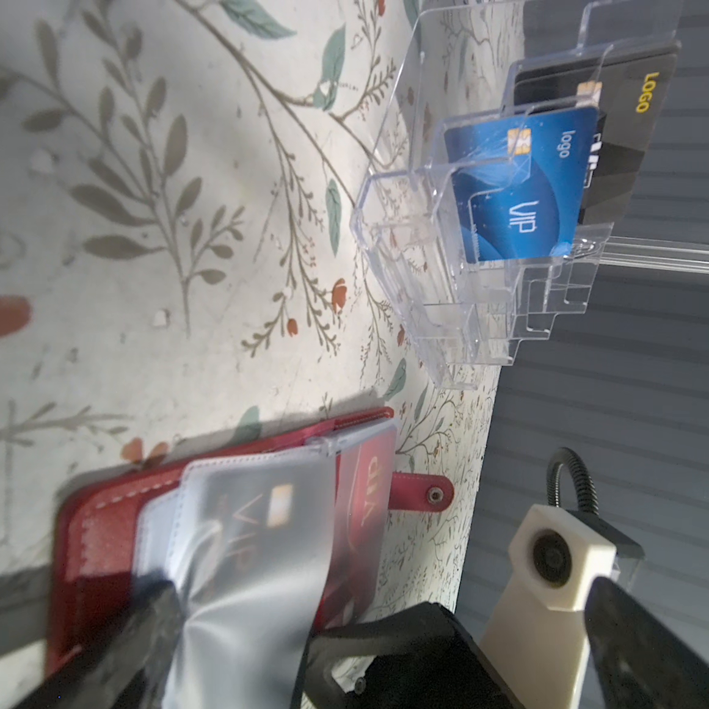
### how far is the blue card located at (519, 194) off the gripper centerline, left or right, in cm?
6.2 right

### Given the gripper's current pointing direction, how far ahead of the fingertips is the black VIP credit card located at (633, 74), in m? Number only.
0.113

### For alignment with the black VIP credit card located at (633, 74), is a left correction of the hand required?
nope

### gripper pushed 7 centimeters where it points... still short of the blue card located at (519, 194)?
yep

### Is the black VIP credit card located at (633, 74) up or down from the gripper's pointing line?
up

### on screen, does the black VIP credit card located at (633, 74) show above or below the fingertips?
above

